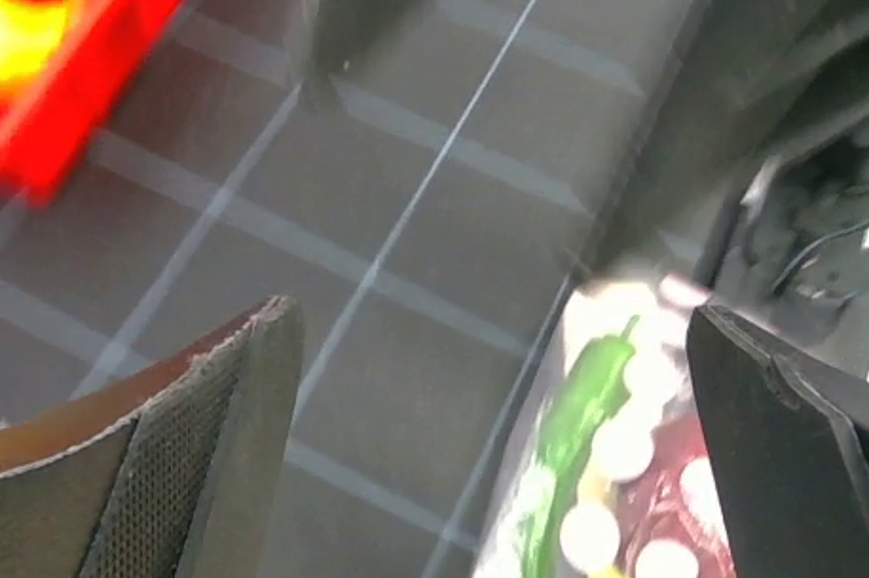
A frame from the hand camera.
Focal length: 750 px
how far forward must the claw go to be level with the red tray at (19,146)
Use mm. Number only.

211

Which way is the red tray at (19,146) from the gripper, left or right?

left

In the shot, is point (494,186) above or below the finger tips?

above

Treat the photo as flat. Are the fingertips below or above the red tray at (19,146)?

below

